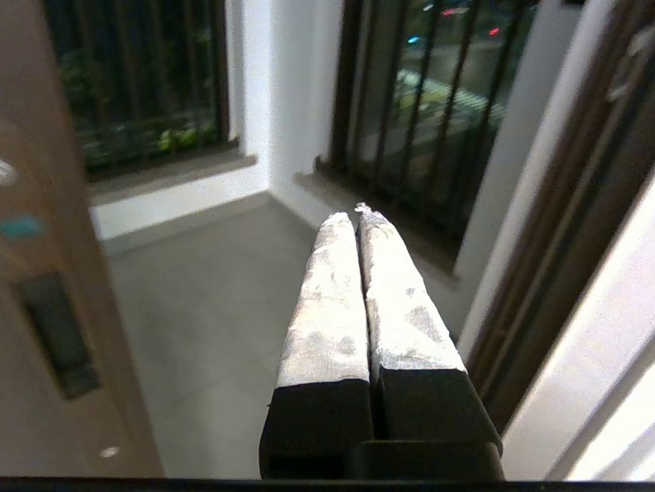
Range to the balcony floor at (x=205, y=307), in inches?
Its depth is about 69.0 in.
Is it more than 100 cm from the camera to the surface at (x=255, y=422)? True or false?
true
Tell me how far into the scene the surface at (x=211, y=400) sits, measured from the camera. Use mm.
Somewhere near 1427 mm.
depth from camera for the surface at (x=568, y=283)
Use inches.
Roughly 23.1 in from the viewpoint.
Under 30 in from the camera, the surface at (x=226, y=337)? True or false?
false
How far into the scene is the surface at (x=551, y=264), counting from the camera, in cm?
That's 57.8 cm.
